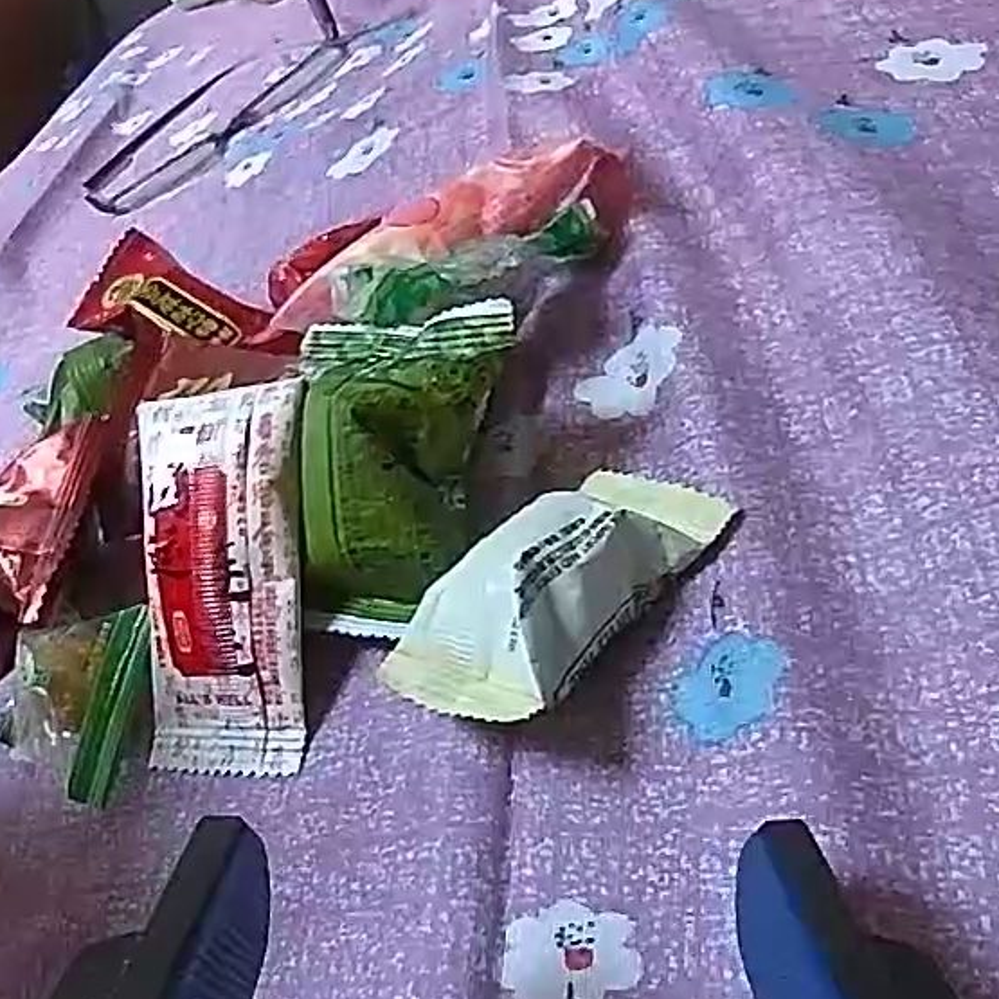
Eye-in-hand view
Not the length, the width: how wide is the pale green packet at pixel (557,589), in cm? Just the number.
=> 2.5
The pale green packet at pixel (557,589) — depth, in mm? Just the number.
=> 162
